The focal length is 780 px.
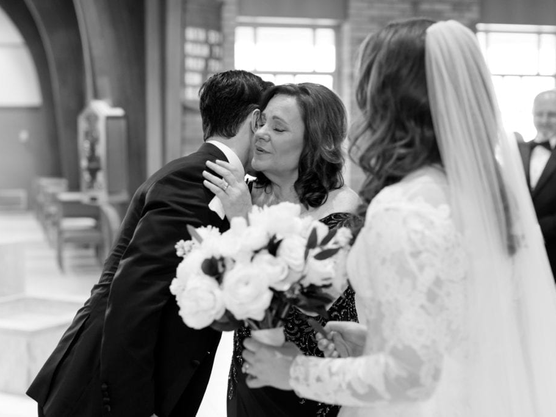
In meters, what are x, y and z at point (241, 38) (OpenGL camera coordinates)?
(-0.54, 2.54, -11.65)

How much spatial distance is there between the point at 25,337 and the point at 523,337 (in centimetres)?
309

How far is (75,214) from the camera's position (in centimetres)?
1108

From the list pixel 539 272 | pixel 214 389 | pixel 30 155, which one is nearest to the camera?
pixel 539 272

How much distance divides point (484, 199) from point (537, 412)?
18.9 inches

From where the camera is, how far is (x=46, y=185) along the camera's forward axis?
54.0 feet

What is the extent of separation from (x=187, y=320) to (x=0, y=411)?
296 cm

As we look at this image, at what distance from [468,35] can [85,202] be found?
9424 millimetres

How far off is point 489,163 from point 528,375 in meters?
0.47

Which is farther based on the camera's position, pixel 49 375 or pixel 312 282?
pixel 49 375

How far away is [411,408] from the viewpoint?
5.37 feet

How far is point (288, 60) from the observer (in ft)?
38.9

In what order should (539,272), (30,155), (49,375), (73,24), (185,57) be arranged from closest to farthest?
(539,272), (49,375), (185,57), (73,24), (30,155)

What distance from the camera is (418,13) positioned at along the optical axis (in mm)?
11259

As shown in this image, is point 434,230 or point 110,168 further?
point 110,168

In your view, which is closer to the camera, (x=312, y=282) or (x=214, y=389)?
(x=312, y=282)

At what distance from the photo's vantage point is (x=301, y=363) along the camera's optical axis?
159 cm

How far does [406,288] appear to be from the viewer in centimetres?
140

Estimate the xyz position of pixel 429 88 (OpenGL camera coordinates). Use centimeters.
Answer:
(30, 23, -153)

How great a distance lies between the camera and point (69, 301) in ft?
16.3

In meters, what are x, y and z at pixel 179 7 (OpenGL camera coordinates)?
(-1.03, 2.09, -8.13)

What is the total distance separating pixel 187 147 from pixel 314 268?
273 inches

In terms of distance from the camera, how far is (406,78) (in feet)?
5.00
